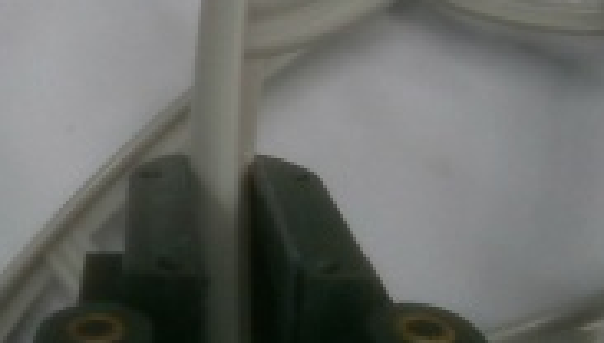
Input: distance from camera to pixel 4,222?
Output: That's 167 millimeters.
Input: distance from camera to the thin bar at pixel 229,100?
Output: That's 102 millimeters.
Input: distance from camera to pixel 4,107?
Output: That's 174 millimeters.
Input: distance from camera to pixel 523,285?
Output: That's 170 millimeters.
